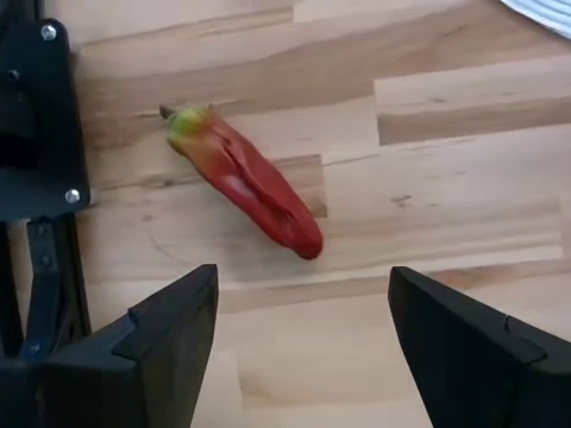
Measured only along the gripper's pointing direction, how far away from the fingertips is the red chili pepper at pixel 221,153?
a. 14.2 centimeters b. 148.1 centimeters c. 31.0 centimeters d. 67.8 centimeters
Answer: a. 14.2 centimeters
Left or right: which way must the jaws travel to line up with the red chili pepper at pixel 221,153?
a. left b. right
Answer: a. left
